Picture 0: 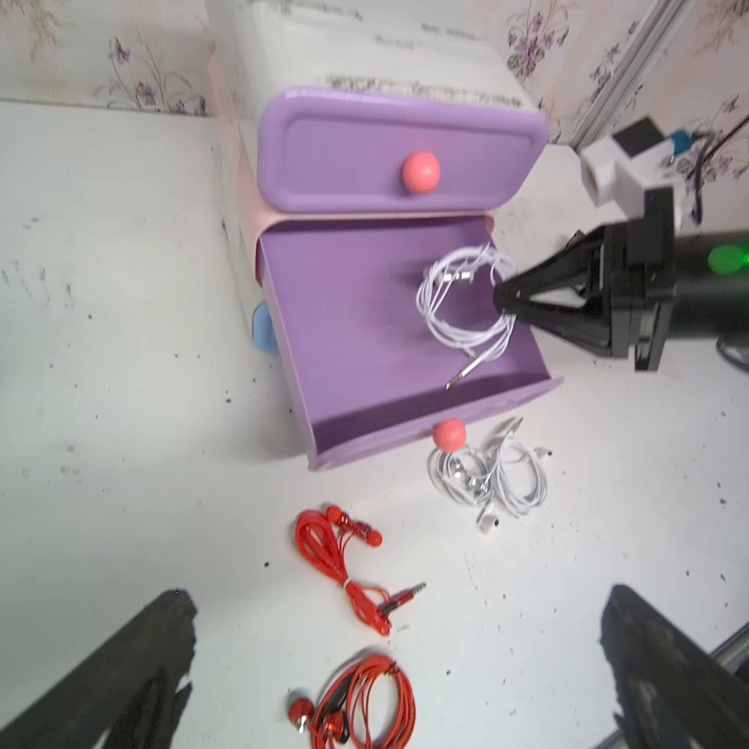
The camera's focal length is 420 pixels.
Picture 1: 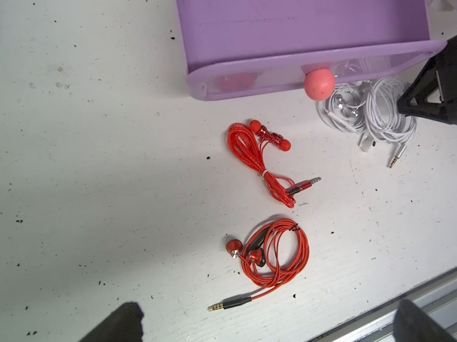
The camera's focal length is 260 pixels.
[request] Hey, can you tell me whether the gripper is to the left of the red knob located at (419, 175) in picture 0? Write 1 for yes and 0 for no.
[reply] 1
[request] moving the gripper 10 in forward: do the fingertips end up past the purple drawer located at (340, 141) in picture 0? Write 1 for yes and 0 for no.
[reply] 1
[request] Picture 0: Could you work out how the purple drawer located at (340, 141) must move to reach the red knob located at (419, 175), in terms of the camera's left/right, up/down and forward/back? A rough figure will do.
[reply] Right: 2 in, down: 0 in, forward: 1 in
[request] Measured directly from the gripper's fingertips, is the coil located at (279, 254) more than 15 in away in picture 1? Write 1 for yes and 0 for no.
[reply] 0
